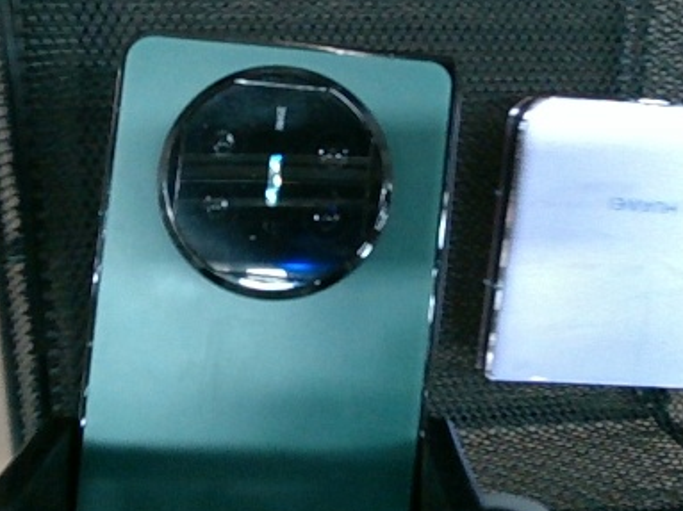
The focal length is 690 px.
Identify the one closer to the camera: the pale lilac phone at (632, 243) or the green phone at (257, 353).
Closer: the green phone
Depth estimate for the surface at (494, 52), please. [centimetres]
The surface at (494, 52) sits about 32.0 centimetres away.
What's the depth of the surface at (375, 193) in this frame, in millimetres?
Depth: 135 millimetres.
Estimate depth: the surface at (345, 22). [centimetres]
30.6 centimetres.
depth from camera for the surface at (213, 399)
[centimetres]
Its depth is about 13.9 centimetres.
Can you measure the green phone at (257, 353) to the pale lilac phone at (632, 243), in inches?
Best guess: 4.7 inches.
